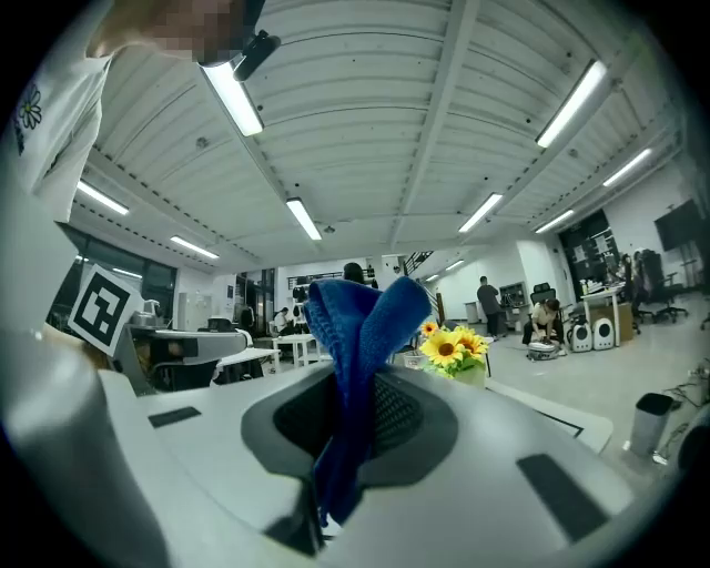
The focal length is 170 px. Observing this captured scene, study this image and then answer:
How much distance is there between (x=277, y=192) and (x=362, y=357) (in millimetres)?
2490

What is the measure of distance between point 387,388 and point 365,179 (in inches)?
101.76

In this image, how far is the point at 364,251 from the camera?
426.0 cm

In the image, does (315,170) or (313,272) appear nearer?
(315,170)

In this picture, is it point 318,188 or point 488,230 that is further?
point 488,230

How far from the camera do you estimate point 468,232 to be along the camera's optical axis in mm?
3762

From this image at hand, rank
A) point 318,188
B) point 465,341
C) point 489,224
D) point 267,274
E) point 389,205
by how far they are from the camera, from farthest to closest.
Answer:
point 267,274 → point 489,224 → point 389,205 → point 318,188 → point 465,341

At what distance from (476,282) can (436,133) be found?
4.680 meters

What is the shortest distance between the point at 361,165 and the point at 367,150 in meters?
0.252

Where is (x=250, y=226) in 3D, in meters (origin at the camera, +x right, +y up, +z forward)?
(-2.049, 1.029, 2.846)

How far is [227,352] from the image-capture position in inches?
5.41

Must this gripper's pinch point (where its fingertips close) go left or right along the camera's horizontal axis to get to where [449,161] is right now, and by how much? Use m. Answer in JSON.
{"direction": "right", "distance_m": 1.276}

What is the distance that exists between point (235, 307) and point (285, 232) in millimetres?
3153

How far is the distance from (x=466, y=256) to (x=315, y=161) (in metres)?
5.071

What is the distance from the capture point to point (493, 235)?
382.3 centimetres

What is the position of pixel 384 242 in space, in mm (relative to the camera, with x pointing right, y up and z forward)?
(733, 970, 4216)

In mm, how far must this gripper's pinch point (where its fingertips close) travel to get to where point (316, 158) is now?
2293

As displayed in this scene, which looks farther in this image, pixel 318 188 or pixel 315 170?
pixel 318 188

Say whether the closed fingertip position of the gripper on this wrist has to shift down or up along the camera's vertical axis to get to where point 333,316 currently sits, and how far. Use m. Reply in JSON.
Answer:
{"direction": "up", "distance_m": 0.030}

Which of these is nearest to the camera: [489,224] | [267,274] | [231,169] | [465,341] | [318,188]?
[465,341]

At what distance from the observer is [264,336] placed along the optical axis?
4604 millimetres

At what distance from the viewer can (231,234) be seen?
115.93 inches

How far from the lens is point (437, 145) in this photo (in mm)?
1586

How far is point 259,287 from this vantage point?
4514 millimetres

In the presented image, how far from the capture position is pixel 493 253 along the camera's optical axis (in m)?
3.926

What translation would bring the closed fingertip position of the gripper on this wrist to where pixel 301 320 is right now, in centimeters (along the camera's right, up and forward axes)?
(-123.7, -86.0, 353.0)

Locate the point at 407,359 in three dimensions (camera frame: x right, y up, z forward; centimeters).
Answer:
(15.8, -24.5, 47.0)
